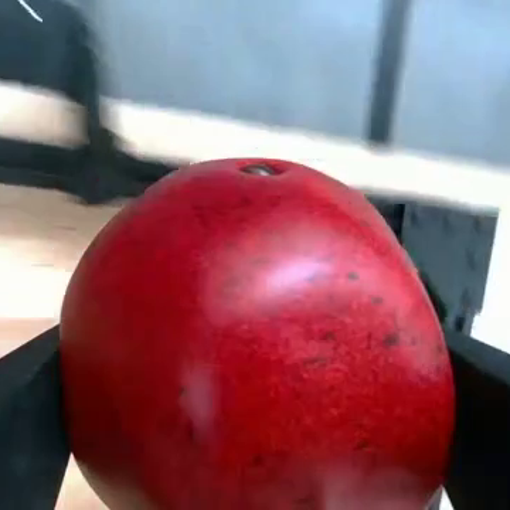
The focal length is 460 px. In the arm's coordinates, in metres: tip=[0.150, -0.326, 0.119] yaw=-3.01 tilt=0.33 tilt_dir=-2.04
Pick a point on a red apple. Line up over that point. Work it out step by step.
Red apple: at (259, 337)
Spot straight below the gripper: (243, 333)
Gap right in the picture ≈ -0.011 m, ignoring height (the point only appears right of the landing spot because of the viewpoint)
Gap up in the picture ≈ 0.011 m
Picture right, in the arm's axes = (cos(yaw), sin(yaw)) = (cos(-3.01), sin(-3.01)) = (-0.991, -0.131)
Picture up, in the arm's axes = (-sin(yaw), cos(yaw)) = (0.131, -0.991)
Move = gap right × picture right + gap up × picture up = -0.011 × (-0.991, -0.131) + 0.011 × (0.131, -0.991) = (0.012, -0.009) m
Goal = tip + move = (0.150, -0.326) + (0.012, -0.009) = (0.162, -0.335) m
Length of the move = √(0.012² + (-0.009)²) = 0.015 m
Lined up before moving (within 0.02 m)? 0.015 < 0.02, so yes
